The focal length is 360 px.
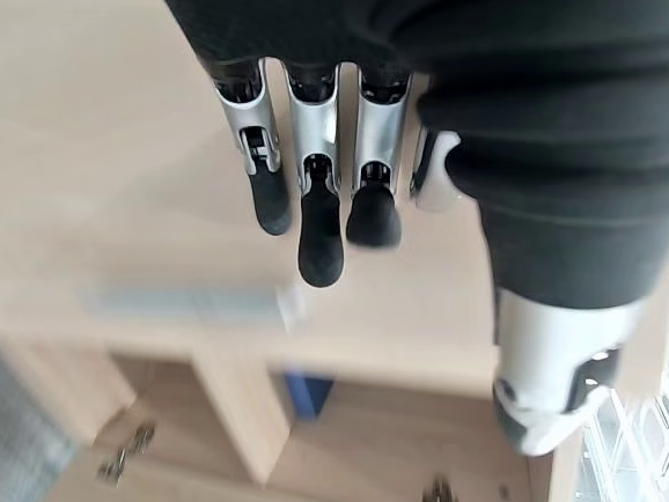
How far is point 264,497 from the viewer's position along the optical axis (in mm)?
519

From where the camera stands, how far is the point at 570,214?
0.170 ft

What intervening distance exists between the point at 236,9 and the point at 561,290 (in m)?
0.08

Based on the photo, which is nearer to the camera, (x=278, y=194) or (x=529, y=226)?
(x=529, y=226)

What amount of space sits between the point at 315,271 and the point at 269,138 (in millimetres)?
47

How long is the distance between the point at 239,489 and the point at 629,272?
0.62 meters

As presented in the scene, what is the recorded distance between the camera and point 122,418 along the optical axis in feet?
2.35

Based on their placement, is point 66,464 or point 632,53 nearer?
point 632,53

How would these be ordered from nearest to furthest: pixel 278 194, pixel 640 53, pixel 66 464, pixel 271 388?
1. pixel 640 53
2. pixel 278 194
3. pixel 271 388
4. pixel 66 464

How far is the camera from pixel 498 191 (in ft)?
0.18

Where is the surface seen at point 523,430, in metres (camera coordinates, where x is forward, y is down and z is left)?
(0.081, 0.041, -0.043)

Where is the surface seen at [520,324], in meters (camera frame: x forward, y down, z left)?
(0.069, 0.014, -0.036)

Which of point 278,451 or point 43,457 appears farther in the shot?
point 43,457

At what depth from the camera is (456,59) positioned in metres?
0.05

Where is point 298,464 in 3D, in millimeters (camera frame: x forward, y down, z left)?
(551, 328, 56)

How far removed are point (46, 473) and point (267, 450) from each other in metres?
0.45

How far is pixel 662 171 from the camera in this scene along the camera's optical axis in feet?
0.15

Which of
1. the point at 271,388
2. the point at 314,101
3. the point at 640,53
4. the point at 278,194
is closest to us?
the point at 640,53

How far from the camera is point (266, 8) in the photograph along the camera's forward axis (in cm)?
6.6

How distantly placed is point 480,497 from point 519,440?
0.48 m

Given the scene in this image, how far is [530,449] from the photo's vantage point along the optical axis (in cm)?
8.3

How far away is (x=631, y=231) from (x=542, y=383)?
1.40 inches

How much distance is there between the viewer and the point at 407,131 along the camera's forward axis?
12.2cm
